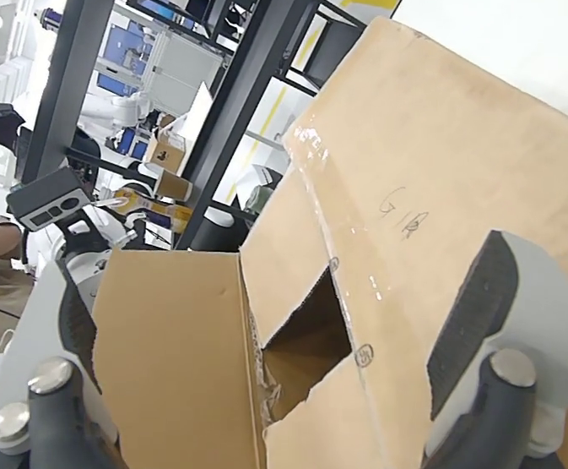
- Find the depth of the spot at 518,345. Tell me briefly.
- About 0.071 m from the camera.
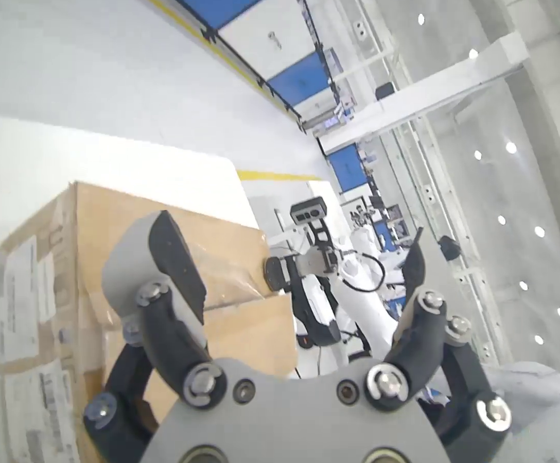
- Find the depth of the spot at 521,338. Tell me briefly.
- About 5.821 m from the camera.
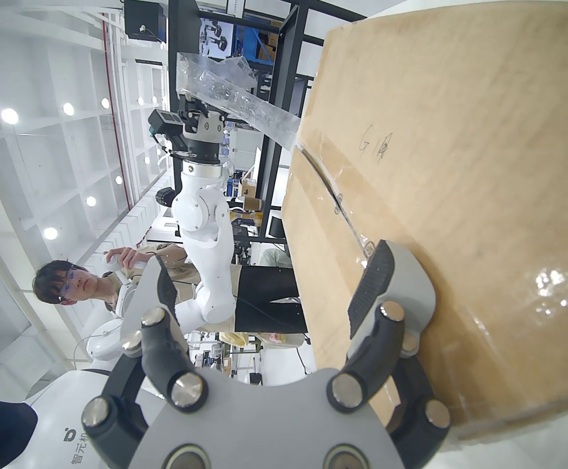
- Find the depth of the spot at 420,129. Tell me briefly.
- About 0.112 m from the camera.
